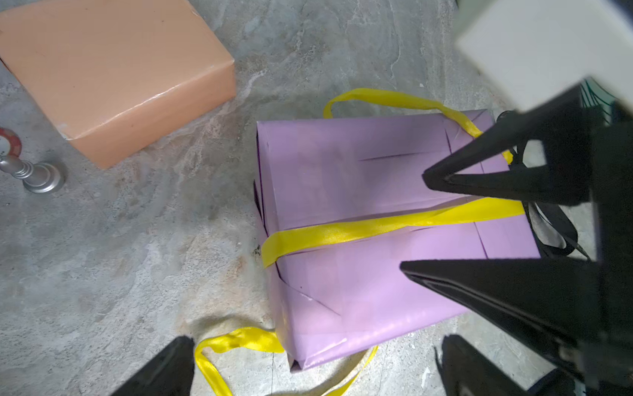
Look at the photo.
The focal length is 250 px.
Prompt: what depth is the point at column 438, row 289 at
Response: 13.2 cm.

Prompt: the depth at the untied yellow ribbon at column 351, row 233?
Response: 17.9 cm.

Prompt: As seen in the photo, which lies farther from the camera: the point at column 299, row 96 or the point at column 149, row 259?
Response: The point at column 299, row 96.

Prompt: I need the actual distance from the tan box at column 107, row 61 to the silver pawn at column 37, row 174, not the on-screen one.
Response: 11.5 cm.

Prompt: I need the actual distance from the point at column 149, row 259 to the untied yellow ribbon at column 351, row 233, not the on-screen one.
Response: 21.2 cm.

Prompt: depth from camera for the tan box at column 107, row 61
Response: 23.3 cm.

Prompt: The point at column 159, row 37 is how far from the camera?
Response: 25.4 cm.

